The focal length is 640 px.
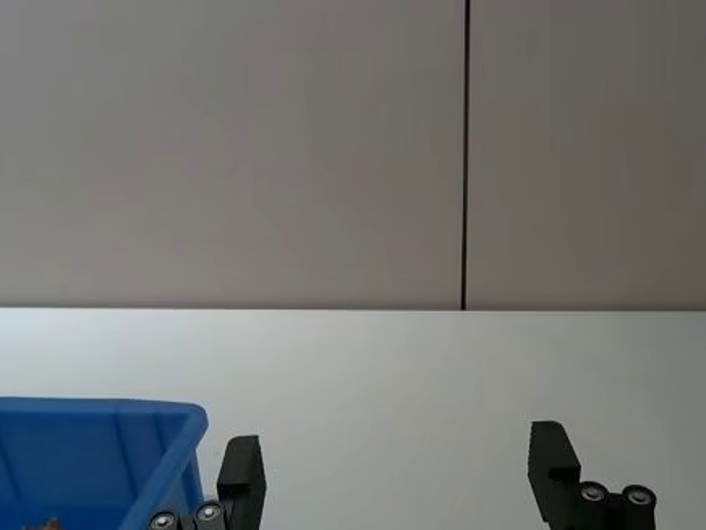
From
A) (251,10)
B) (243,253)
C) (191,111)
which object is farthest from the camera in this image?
(243,253)

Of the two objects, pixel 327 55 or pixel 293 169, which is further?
pixel 293 169

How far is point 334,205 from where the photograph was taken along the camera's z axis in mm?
579

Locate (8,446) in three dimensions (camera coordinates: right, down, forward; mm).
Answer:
(-196, 104, 366)

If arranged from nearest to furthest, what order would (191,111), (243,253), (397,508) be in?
(397,508) < (191,111) < (243,253)

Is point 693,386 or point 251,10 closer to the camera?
point 693,386

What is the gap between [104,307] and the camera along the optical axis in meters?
0.652

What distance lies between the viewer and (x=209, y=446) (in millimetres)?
429

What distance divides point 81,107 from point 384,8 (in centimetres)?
28.2

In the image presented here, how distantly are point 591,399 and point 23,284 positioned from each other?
1.808 feet

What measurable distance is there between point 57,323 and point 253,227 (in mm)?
211

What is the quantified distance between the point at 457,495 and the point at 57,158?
0.467 metres

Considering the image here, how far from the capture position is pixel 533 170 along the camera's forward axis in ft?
1.773

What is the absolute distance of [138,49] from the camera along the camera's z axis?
1.813 ft

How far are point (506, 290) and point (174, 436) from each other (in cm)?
34.4

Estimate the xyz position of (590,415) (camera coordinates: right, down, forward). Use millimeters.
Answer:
(164, 104, 431)

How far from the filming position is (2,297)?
663mm

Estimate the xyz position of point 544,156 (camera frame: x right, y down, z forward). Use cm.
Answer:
(16.2, -9.1, 53.4)

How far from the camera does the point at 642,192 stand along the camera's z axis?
0.531 m

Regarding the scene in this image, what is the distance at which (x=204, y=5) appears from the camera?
0.531 metres

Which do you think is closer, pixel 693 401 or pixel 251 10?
pixel 693 401

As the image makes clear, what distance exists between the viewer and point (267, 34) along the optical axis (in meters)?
0.533

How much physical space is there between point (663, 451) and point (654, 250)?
215mm
